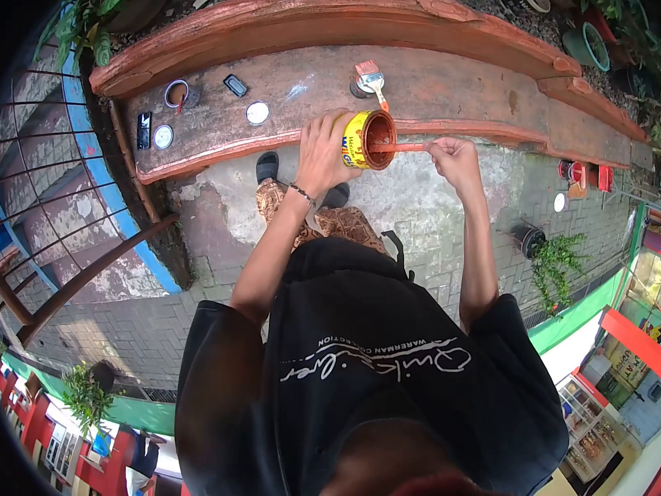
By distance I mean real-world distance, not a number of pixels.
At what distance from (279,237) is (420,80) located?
938 mm

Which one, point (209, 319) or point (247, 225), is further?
point (247, 225)

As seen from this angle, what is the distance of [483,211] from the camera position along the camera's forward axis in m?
0.333

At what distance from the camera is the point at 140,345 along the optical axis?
159.0 centimetres

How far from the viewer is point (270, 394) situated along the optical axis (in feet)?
0.653

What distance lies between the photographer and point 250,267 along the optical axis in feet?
1.304

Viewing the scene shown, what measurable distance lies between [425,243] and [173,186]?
5.174 ft

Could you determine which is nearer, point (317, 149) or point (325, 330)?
point (325, 330)

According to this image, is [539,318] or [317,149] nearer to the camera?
[317,149]

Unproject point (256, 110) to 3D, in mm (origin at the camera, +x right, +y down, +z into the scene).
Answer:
(-298, -523, 840)

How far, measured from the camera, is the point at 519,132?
0.953 meters

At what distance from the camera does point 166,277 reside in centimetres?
119.1

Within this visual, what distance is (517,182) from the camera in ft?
4.899

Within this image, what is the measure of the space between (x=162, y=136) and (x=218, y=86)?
315 millimetres

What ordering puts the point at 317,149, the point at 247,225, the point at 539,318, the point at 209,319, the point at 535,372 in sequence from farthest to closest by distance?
1. the point at 539,318
2. the point at 247,225
3. the point at 317,149
4. the point at 209,319
5. the point at 535,372

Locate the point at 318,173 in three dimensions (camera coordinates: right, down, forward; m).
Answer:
(-0.021, -0.124, 0.412)

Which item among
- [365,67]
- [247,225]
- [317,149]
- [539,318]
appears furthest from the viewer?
[539,318]

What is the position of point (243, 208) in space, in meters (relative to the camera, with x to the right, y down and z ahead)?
(-0.490, -0.219, 1.344)

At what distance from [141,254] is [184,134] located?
26.00 inches

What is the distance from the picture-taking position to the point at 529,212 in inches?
62.53

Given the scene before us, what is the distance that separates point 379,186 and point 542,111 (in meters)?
1.146

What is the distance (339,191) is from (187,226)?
0.910 metres

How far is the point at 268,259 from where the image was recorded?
0.398m
